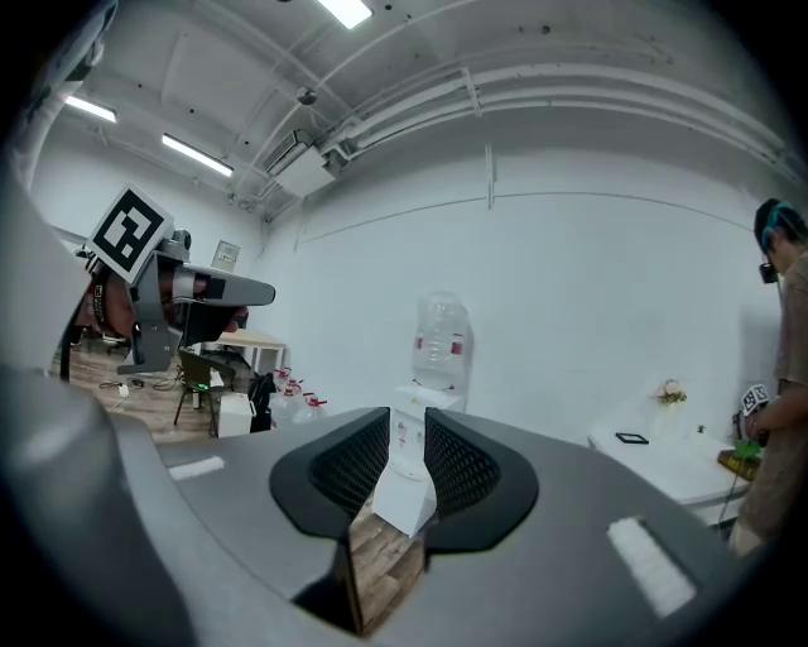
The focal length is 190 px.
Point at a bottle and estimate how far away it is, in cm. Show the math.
Position in the image: (438, 354)
Endpoints: (415, 339), (465, 342)
Size in the image = sqrt((465 - 415)**2 + (342 - 339)**2) = 50 px
True size ~ 23.6 cm
Depth = focal length * true size / size in the image = 190 * 23.6 / 50 = 89.7 cm
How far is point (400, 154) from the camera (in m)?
1.657
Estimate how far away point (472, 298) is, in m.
1.057
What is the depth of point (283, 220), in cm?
302.6
